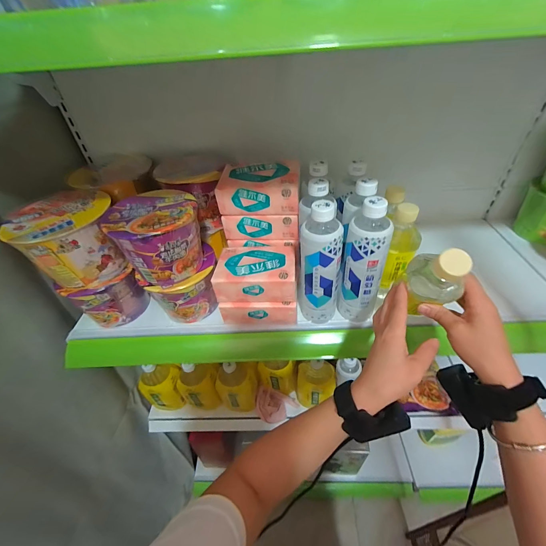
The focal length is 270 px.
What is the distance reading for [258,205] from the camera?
0.443 metres

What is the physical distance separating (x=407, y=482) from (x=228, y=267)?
120.9cm

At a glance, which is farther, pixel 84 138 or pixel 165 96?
pixel 165 96

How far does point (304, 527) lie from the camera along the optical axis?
3.383ft

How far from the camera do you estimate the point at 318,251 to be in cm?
36.8

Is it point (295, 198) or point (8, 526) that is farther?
point (8, 526)

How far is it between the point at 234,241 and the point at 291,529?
1.146 m

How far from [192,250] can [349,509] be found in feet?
4.335

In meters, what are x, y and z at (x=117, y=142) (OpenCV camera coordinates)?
(-0.349, -0.292, 0.615)

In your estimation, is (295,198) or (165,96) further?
(165,96)

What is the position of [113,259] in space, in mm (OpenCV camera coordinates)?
(-260, -22, 446)

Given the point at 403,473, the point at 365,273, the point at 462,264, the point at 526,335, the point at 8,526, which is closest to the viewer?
the point at 462,264

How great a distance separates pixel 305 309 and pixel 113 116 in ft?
1.888

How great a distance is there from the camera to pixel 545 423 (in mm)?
274

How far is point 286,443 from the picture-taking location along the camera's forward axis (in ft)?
1.082

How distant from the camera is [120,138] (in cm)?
61.7

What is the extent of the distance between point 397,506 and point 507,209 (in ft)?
3.984

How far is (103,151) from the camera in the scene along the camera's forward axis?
598mm

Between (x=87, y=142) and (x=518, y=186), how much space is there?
927 millimetres

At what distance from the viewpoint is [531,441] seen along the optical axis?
0.267 metres

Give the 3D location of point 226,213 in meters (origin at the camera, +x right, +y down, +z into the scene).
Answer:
(-0.078, -0.100, 0.458)

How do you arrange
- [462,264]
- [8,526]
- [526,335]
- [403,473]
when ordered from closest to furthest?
[462,264] → [526,335] → [8,526] → [403,473]

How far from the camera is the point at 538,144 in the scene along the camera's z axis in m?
0.545
